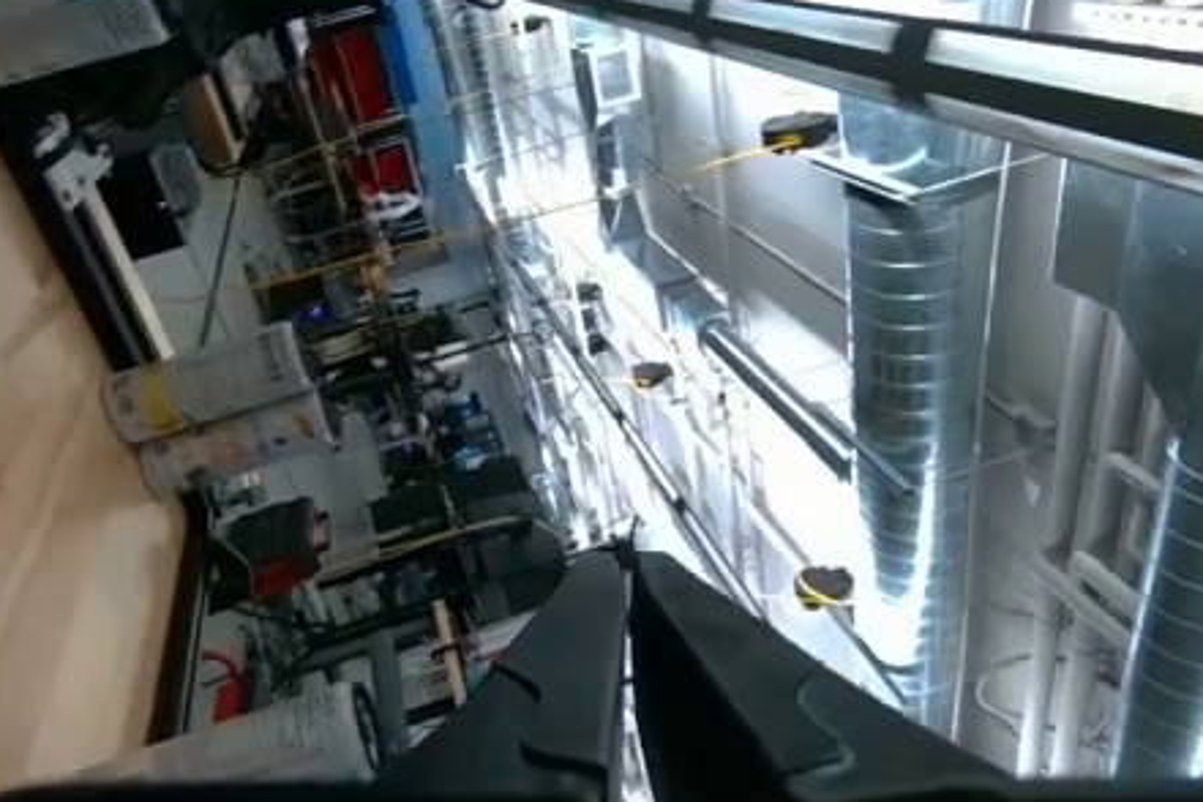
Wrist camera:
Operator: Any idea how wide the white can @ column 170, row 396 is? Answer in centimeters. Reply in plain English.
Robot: The width across the white can @ column 170, row 396 works out to 5 cm.
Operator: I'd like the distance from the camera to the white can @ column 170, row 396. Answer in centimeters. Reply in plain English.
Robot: The depth of the white can @ column 170, row 396 is 68 cm.
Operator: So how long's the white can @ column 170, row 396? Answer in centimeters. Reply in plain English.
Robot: The physical length of the white can @ column 170, row 396 comes to roughly 15 cm.
